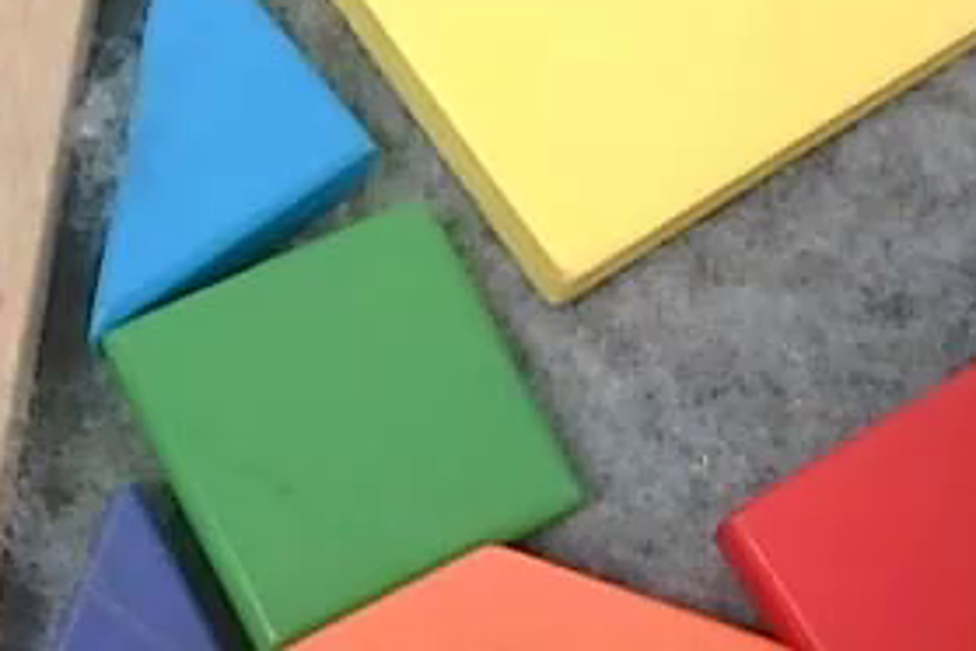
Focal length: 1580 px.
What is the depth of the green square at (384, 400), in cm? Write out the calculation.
Real size ≈ 3.4 cm
Edge pixels: (183, 500), (506, 341)
Size in the image = √((506 - 183)² + (500 - 341)²) = 360 px
Depth = focal length × real size / size in the image = 1580 × 3.4 / 360 = 14.9 cm
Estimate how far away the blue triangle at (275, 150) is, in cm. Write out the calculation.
Real size ≈ 2.3 cm
Edge pixels: (130, 124), (367, 168)
Size in the image = √((367 - 130)² + (168 - 124)²) = 241 px
Depth = focal length × real size / size in the image = 1580 × 2.3 / 241 = 15.1 cm
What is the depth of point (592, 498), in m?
0.16
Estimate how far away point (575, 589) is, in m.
0.14
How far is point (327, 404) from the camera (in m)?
0.15
